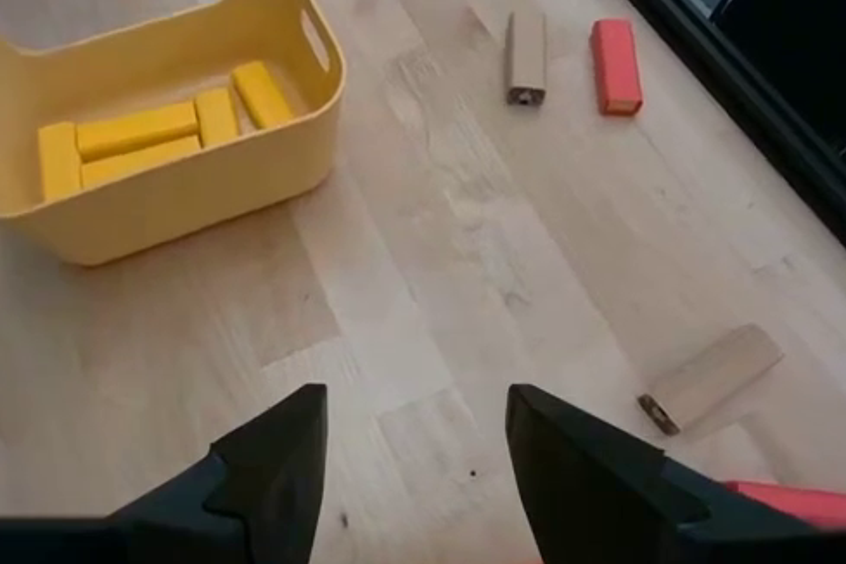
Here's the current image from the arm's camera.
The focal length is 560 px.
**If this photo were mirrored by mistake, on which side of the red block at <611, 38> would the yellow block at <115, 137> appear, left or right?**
Right.

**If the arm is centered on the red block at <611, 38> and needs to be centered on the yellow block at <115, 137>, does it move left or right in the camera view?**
Left.

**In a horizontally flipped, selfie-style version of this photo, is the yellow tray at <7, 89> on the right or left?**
Right.

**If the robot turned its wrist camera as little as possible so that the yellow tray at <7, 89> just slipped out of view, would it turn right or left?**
Right.

